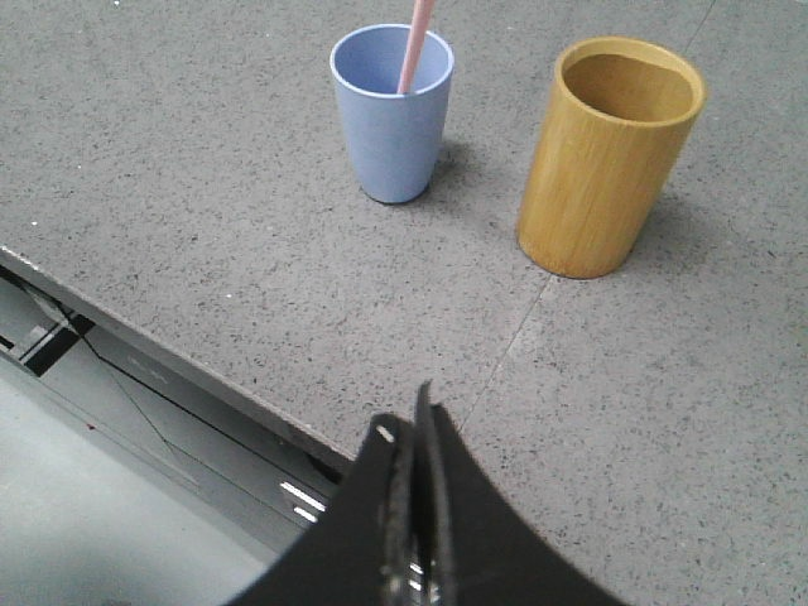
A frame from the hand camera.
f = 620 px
Q1. How much distance separates the camera from the cup at (x=389, y=114)?
A1. About 38.1 cm.

Q2. Please check if the holder at (x=606, y=157)'s width goes beyond 6 cm. Answer yes or no.
A2. Yes.

Q3. The holder at (x=606, y=157): how long?
A3. About 14.9 cm.

